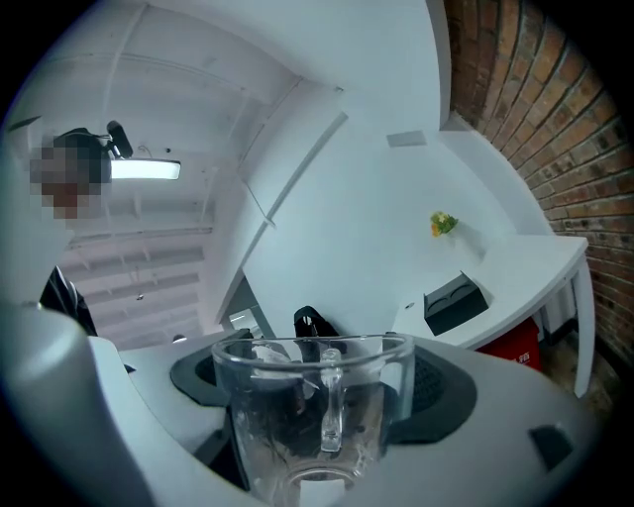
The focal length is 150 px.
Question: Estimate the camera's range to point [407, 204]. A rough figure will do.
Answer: 81 cm

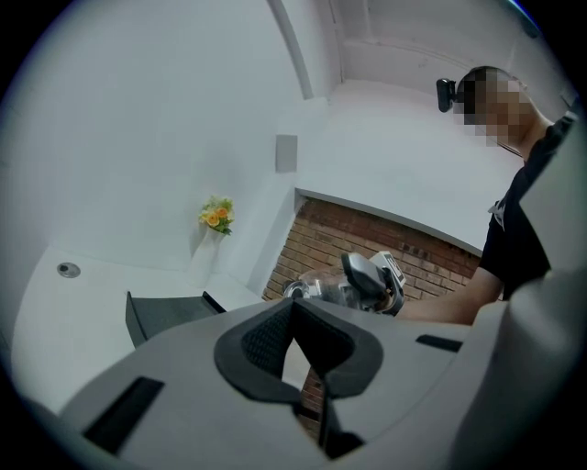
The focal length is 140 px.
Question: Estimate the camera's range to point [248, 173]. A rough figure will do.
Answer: 65 cm

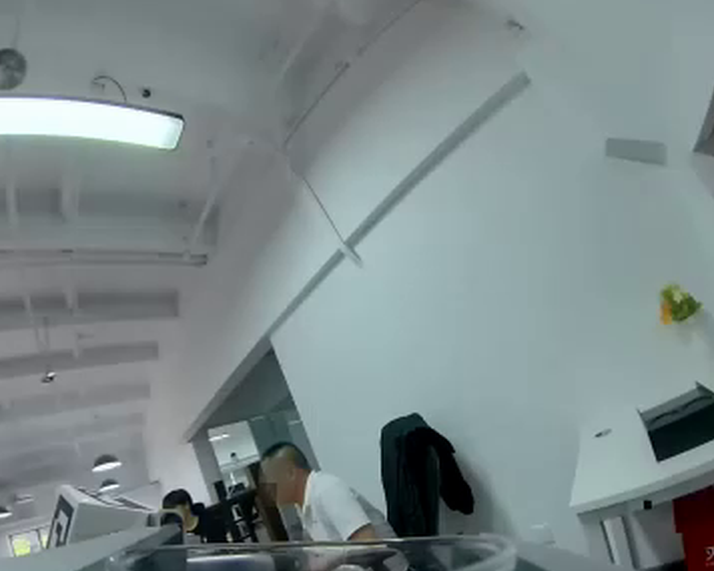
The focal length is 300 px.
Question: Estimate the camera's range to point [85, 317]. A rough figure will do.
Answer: 257 cm

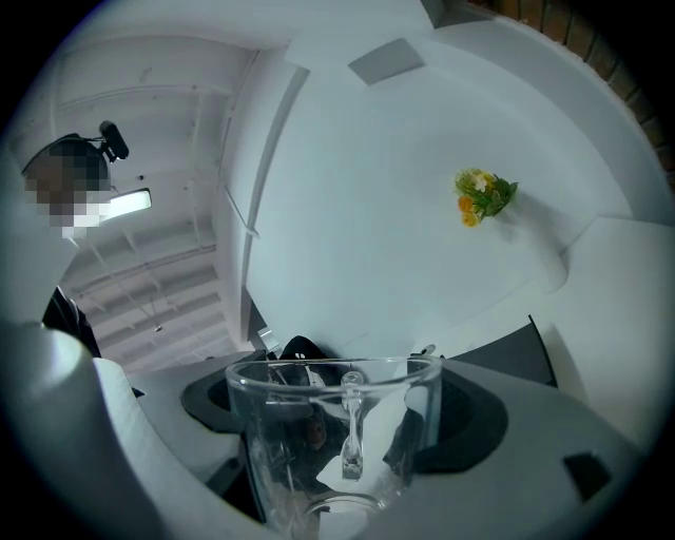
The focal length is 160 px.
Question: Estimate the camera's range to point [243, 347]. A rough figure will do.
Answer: 443 cm

